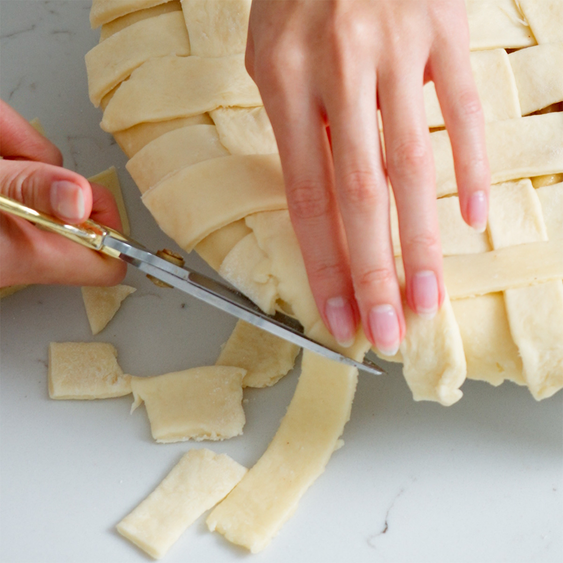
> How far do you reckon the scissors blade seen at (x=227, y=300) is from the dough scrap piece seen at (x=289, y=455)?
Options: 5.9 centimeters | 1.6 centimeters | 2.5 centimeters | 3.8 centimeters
5.9 centimeters
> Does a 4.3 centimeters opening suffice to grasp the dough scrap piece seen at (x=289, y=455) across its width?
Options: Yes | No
Yes
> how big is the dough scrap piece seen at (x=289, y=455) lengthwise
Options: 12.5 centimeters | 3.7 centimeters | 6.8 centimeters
6.8 centimeters
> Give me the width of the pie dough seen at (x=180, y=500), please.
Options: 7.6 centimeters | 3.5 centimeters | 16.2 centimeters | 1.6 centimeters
1.6 centimeters
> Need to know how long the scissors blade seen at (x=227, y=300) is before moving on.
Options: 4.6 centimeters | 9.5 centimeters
9.5 centimeters
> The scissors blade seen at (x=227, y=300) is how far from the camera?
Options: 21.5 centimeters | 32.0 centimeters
32.0 centimeters
